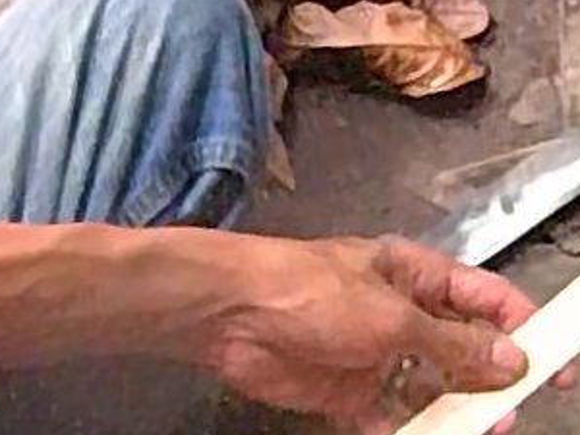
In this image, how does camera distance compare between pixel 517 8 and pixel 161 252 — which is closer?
pixel 161 252

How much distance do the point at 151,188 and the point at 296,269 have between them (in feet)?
0.224

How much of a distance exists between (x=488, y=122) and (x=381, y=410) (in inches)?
10.66

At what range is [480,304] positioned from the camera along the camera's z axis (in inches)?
20.05

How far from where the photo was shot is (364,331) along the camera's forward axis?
1.520 ft

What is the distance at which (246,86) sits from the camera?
1.659 ft

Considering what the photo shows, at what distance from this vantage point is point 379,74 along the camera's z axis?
72.1 cm

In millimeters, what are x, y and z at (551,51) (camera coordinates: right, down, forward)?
(160, -102, 737)

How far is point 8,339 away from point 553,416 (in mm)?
356

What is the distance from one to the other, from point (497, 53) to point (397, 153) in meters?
0.092

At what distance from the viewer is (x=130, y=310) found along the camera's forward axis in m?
0.447

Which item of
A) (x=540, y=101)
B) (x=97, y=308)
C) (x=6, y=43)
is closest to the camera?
(x=97, y=308)

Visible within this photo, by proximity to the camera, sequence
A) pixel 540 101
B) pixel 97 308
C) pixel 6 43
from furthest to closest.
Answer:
pixel 540 101 → pixel 6 43 → pixel 97 308

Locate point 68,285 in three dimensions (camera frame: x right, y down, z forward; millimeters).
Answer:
(-79, 24, 429)

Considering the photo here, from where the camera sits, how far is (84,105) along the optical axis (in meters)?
0.478

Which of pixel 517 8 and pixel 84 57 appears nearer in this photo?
pixel 84 57

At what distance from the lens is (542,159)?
71.6 centimetres

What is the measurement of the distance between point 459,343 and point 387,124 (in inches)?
10.54

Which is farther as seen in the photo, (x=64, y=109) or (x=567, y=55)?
(x=567, y=55)

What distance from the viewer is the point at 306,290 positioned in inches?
18.06

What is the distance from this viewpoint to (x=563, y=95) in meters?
0.730

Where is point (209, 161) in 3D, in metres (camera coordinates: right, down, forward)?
(-0.033, -0.023, 0.489)

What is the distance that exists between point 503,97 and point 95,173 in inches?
13.31
